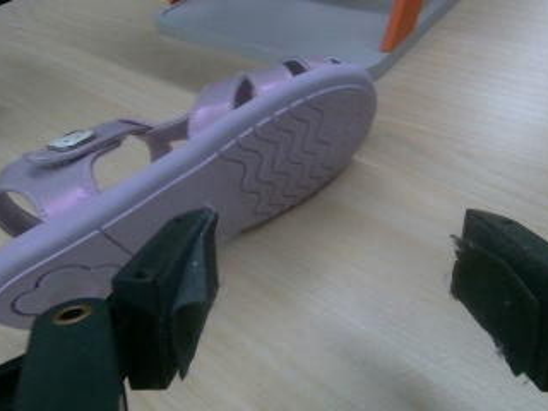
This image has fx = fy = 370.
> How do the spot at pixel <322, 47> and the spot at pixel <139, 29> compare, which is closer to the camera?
spot at pixel <322, 47>
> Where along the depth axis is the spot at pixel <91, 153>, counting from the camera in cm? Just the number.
14.7
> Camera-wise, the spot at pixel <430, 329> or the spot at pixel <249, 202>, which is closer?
spot at pixel <430, 329>
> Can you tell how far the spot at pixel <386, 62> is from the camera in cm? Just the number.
24.7
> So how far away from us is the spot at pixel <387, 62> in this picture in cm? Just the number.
24.8
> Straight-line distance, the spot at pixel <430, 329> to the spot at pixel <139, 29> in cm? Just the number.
36.4
